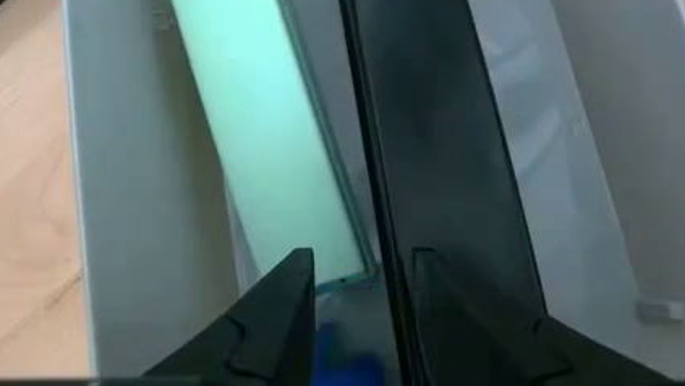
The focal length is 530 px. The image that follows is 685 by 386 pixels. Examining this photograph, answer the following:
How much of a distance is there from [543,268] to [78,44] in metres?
0.144

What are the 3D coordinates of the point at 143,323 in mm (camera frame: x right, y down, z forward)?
(-43, 28, 111)

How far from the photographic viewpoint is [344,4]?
0.141 m

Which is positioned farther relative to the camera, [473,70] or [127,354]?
[473,70]

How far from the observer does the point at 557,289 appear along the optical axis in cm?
16.6

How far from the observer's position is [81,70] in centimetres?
11.1

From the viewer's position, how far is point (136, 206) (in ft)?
0.389

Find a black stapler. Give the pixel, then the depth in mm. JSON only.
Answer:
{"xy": [438, 119], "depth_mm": 124}

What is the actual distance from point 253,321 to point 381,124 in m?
0.067

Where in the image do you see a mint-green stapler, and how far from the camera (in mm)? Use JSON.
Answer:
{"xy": [255, 106], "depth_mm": 134}

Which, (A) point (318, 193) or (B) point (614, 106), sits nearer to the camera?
(A) point (318, 193)

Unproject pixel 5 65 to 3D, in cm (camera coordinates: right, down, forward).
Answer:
(-13.5, -5.1, 19.9)

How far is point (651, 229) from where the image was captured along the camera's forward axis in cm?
15.1

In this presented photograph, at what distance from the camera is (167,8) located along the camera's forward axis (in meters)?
0.156

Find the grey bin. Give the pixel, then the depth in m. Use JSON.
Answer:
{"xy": [112, 119], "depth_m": 0.117}

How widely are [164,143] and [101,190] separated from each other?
0.107 ft

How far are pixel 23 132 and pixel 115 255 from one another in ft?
0.396

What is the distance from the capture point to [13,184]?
0.191m

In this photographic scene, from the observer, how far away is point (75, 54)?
10.9 centimetres

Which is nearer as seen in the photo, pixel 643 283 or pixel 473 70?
pixel 473 70
